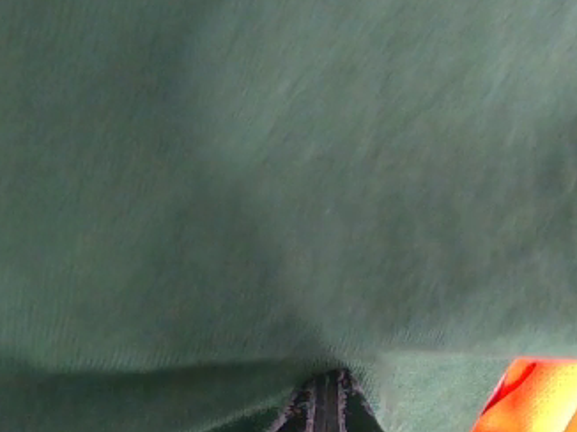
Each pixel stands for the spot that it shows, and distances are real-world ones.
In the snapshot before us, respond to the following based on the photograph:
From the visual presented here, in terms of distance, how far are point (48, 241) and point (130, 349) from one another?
0.02 meters

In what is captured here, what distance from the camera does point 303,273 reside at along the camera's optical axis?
0.402 ft

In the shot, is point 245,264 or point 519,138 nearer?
point 245,264

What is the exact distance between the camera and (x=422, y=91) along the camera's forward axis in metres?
0.12

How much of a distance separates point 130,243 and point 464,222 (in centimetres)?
7.1

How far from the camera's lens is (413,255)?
0.14m

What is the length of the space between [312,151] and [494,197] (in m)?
0.05

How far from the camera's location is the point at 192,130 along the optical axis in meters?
0.10

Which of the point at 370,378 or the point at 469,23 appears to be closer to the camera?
the point at 469,23

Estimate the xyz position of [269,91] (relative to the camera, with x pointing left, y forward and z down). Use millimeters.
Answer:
(3, 105, -18)

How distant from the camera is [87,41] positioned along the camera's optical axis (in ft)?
0.28

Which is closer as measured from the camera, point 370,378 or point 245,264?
point 245,264

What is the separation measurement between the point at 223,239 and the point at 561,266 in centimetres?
8.5

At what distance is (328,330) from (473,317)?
1.50 inches

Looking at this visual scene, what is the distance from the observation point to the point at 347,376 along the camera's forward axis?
0.445 feet

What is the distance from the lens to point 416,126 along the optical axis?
126mm

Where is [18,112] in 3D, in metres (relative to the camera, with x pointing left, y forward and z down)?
(0.032, 0.087, -0.012)

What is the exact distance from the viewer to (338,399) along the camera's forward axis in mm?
120

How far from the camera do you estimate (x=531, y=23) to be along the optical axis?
0.413 ft

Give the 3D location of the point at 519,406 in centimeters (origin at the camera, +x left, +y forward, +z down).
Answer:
(-6.7, 19.2, 5.5)
